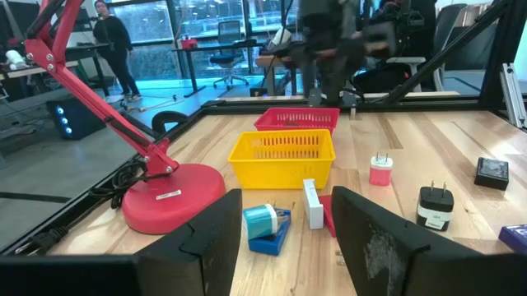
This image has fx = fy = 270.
tip-to-blue block near column 266, row 245 offset: Left 0.9 cm / down 14.1 cm / forward 14.1 cm.
nearest to gripper (the black plug-like cube near column 492, row 168 | the yellow tray near column 288, row 160): The yellow tray.
